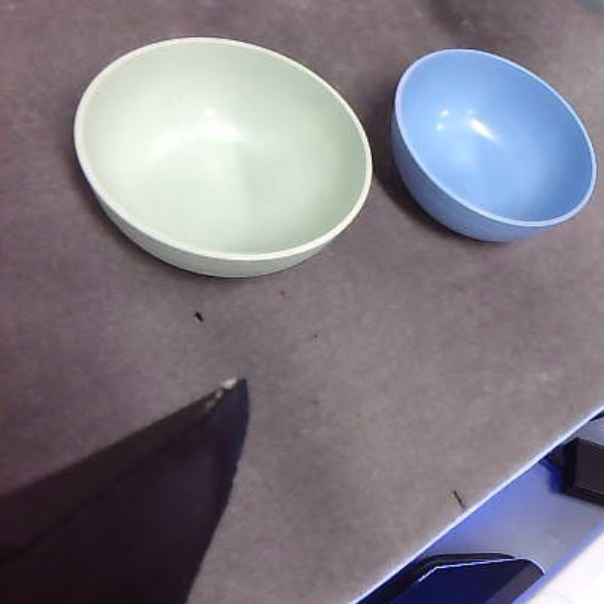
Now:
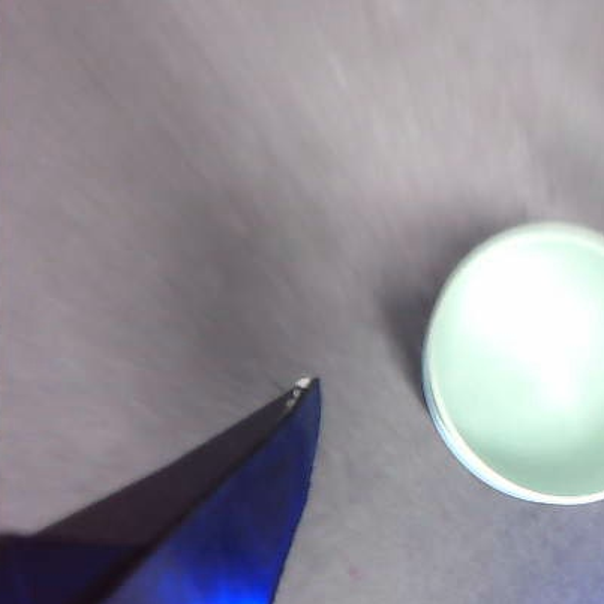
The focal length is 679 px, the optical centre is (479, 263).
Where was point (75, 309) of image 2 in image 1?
[23, 15]
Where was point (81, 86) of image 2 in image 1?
out of view
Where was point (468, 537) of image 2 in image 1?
[399, 294]
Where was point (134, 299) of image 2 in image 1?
[86, 24]
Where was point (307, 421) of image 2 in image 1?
on the gripper
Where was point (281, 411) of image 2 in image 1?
on the gripper
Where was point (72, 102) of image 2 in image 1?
out of view
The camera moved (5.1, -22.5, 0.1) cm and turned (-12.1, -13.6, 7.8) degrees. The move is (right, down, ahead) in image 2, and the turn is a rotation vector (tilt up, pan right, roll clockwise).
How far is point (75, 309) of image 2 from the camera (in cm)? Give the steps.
Match in image 1: (23, 15)
Lens distortion: small
With the camera's turn undone = (23, 15) rotated by (12.1, 13.6, -7.8) degrees = (164, -64)
Disparity in y = -64 - 309 = -373 px
Pixels from centre = -64 - 263 = -327 px
Depth = (focal length * move down - pixels from centre * move ahead) / disparity = (679 * (-22.5) - (-327) * 0.1) / (-373) = (-15277.5 - (-32.7)) / (-373) = -15244.8 / (-373) = 40.9 cm
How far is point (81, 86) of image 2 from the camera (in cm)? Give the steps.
Match in image 1: out of view, so can't triangulate
Estimated depth ≈ 46.3 cm
